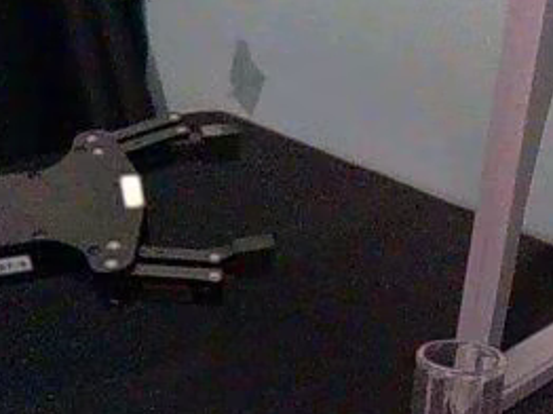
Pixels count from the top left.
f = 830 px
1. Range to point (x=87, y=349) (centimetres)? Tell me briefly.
52.9 cm from the camera.
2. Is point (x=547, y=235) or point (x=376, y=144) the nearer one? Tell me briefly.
The nearer one is point (x=547, y=235).
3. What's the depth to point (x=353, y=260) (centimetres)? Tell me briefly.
I'd estimate 57.8 cm.
